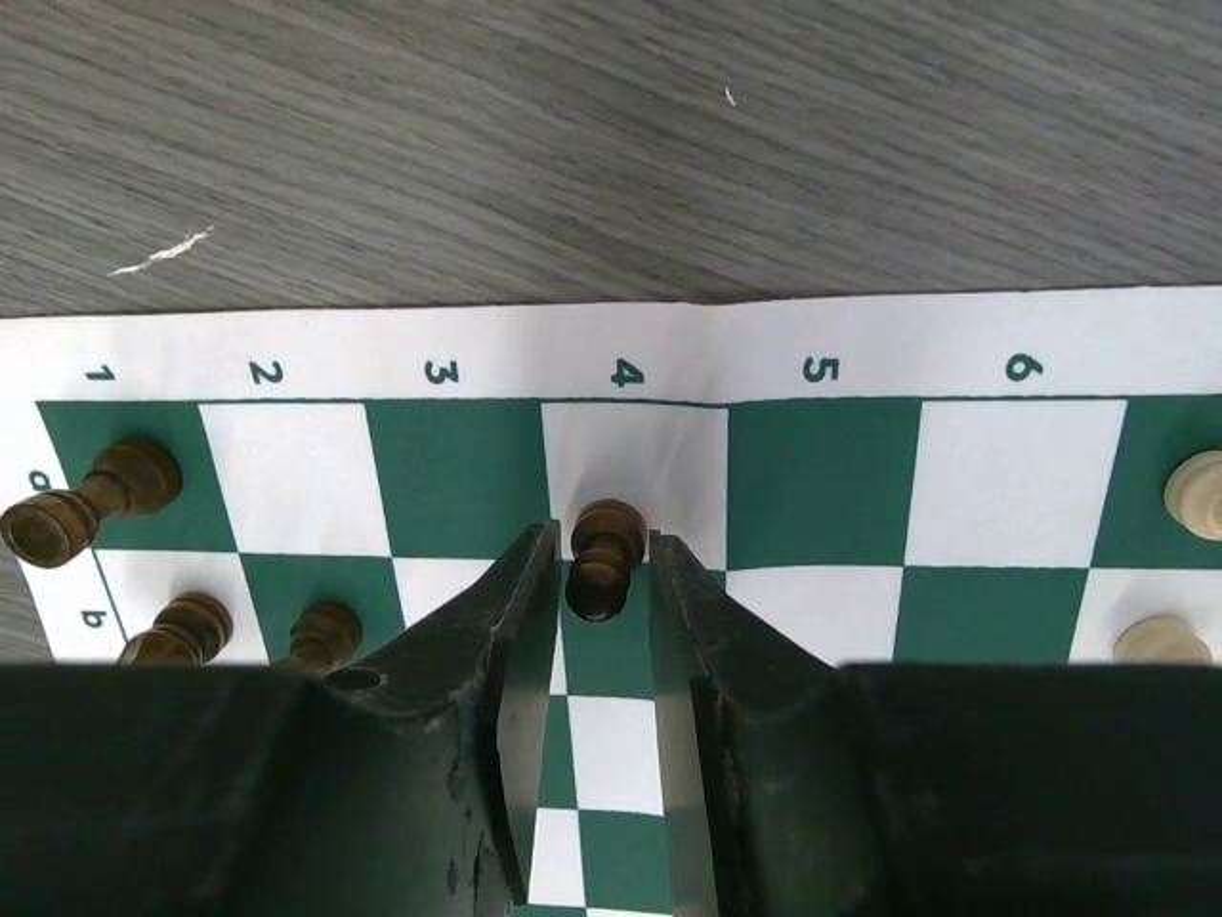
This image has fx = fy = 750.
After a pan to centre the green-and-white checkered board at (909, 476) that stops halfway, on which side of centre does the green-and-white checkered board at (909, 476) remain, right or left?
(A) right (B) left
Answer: A
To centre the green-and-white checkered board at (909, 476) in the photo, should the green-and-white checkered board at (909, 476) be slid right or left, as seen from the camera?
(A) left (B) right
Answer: A
